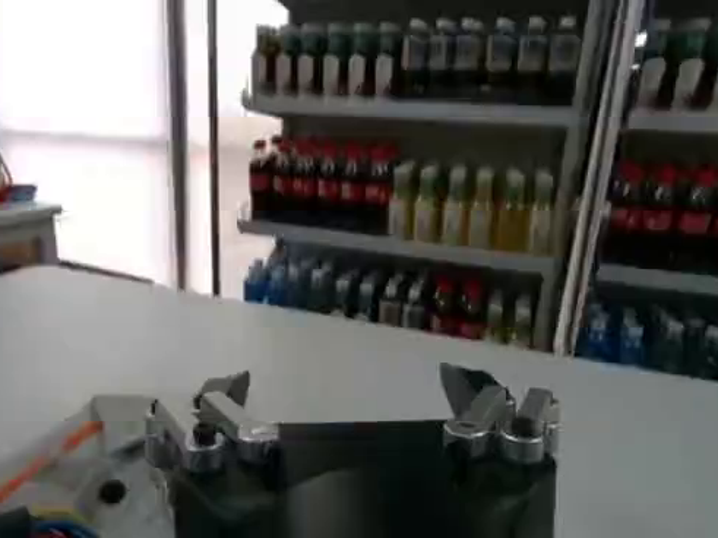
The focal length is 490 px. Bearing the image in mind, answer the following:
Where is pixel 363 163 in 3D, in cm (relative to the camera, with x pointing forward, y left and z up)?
(132.5, -1.0, 28.7)

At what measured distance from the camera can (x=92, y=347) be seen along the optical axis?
1.503 feet

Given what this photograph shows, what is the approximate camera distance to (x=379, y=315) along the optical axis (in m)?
1.41

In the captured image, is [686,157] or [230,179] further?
[230,179]

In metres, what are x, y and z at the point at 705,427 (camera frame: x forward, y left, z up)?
(0.407, -0.285, -0.131)

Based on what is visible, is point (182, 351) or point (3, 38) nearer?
point (182, 351)

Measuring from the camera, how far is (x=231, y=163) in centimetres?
213.2

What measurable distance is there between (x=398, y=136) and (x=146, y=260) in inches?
60.60

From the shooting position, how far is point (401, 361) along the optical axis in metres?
0.47

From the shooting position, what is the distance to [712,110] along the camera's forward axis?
1.09m

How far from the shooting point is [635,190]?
1.15m

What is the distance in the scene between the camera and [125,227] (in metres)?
2.43

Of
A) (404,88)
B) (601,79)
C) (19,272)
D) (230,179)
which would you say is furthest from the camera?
(230,179)

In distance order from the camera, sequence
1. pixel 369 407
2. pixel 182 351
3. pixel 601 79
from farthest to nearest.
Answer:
pixel 601 79 > pixel 182 351 > pixel 369 407

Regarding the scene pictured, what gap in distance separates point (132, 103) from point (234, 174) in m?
0.64

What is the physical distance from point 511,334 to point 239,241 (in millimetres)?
1355

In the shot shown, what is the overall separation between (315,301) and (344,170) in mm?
401

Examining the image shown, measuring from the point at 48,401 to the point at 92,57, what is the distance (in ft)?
7.89

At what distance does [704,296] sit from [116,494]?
1.47m

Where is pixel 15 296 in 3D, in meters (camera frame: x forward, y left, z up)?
(0.563, 0.418, -0.033)

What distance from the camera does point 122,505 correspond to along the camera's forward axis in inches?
10.96

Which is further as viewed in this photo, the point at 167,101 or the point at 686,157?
the point at 167,101

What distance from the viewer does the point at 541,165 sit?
4.207 feet
